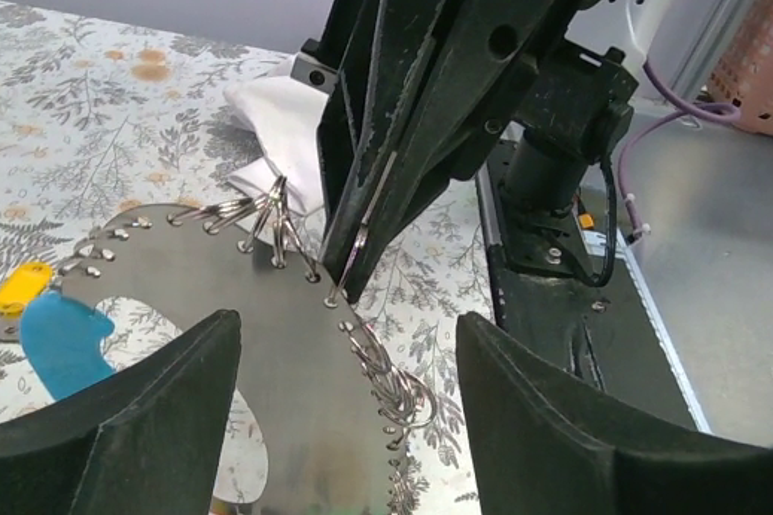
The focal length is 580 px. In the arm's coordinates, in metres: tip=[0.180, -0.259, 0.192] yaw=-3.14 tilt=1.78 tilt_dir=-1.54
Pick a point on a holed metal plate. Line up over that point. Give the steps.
Holed metal plate: pixel (283, 360)
Spot straight below the gripper: (343, 327)
Error right in the picture ~ -0.015 m
Error up in the picture ~ -0.002 m
Picture right, in the arm's axes = (cos(yaw), sin(yaw)) = (cos(-3.14), sin(-3.14)) = (-1.000, -0.002)
Picture up, in the arm's axes = (-sin(yaw), cos(yaw)) = (0.002, -1.000)
Move = error right * picture right + error up * picture up = -0.015 * (-1.000, -0.002) + (-0.002) * (0.002, -1.000) = (0.015, 0.002) m
New position = tip + move = (0.180, -0.259) + (0.015, 0.002) = (0.195, -0.257) m
Length of the move = sqrt(0.015**2 + 0.002**2) = 0.015 m
Already lined up (within 0.02 m)? 0.015 < 0.02, so yes
